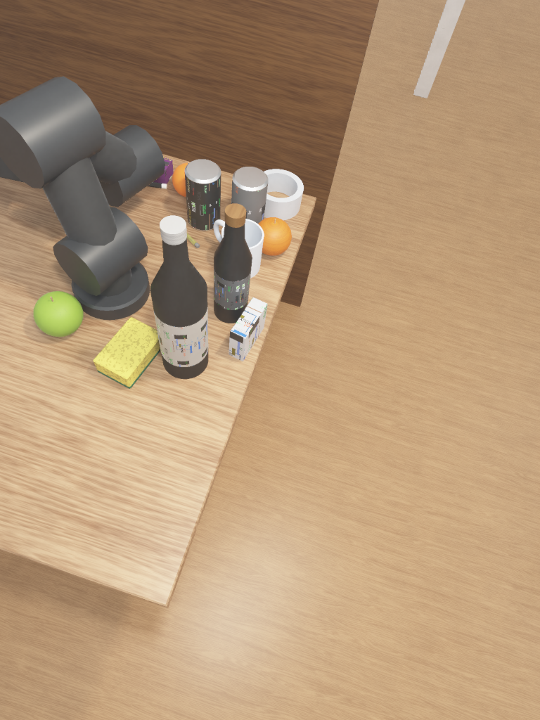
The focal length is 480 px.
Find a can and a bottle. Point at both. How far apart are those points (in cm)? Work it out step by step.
Can: pixel (250, 191), depth ≈ 86.2 cm
Bottle: pixel (232, 267), depth ≈ 72.9 cm
Offset across the image ≈ 16.4 cm
Depth offset = 86.2 − 72.9 = 13.3 cm
Distance = √(offset across the image² + depth offset²) = √(16.4² + 13.3²) = 21.1 cm
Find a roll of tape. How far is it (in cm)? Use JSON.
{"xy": [285, 187], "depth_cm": 102.7}
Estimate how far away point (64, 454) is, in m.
0.702
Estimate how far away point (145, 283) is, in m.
0.835
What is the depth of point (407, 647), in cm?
124.9
